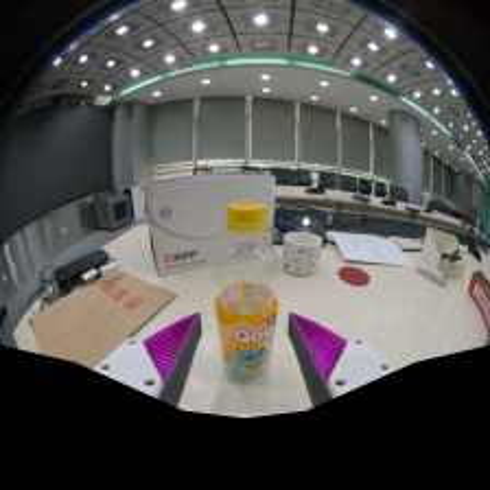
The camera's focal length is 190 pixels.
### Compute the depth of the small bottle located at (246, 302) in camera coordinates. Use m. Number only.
0.150

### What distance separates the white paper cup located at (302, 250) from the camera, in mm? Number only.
409

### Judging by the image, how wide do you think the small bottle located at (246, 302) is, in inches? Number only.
1.7

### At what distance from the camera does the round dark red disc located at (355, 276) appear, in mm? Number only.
421

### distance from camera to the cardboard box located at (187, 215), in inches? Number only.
15.7

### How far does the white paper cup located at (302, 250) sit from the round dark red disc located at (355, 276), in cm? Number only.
16.6

